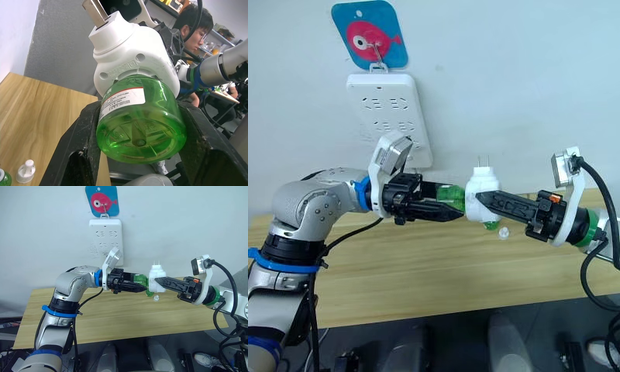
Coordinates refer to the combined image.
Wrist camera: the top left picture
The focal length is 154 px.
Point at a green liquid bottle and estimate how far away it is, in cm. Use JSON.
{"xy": [141, 118], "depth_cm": 6.4}
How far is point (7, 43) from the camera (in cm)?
39.8
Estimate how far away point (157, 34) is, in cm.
10.4
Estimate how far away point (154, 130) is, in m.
0.070
